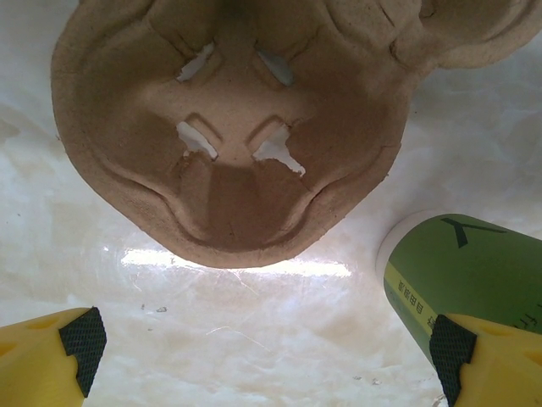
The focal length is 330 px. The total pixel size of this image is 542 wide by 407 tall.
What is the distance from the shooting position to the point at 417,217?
18.5 centimetres

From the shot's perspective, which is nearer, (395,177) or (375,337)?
(395,177)

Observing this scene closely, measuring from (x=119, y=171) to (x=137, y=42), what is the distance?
0.041m

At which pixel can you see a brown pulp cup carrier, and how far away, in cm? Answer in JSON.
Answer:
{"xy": [229, 127], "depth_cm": 15.0}

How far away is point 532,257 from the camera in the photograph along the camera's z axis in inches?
4.88

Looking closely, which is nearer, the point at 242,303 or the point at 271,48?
the point at 271,48

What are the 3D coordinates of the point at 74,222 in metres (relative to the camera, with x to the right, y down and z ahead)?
(-0.089, 0.008, 0.154)

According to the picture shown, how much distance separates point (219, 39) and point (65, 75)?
65 mm

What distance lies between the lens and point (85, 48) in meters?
0.093

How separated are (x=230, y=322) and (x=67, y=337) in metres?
0.117

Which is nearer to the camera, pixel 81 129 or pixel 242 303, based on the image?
pixel 81 129

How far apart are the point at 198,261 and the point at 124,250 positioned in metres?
0.058

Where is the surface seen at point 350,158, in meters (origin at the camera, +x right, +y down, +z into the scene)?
(0.032, -0.018, 0.127)

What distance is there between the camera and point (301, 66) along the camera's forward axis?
135 mm

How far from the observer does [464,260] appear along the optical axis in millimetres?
140

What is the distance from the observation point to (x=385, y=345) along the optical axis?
0.215m

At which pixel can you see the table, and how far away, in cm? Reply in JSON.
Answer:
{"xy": [474, 127], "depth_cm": 17.5}

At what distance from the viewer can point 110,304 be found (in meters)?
0.171

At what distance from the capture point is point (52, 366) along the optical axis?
0.244 ft
